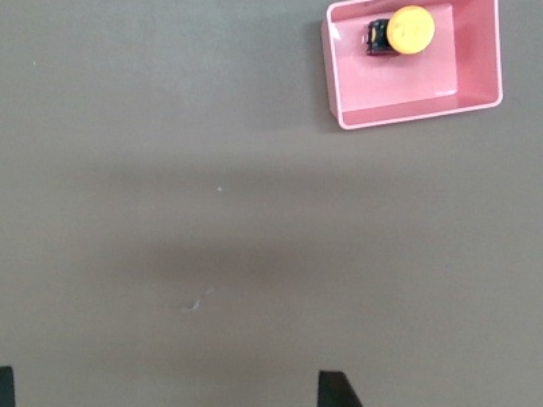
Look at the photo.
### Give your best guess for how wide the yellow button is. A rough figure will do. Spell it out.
four centimetres

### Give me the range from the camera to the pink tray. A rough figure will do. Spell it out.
fifty-one centimetres

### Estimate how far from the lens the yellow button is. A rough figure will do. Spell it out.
forty-three centimetres

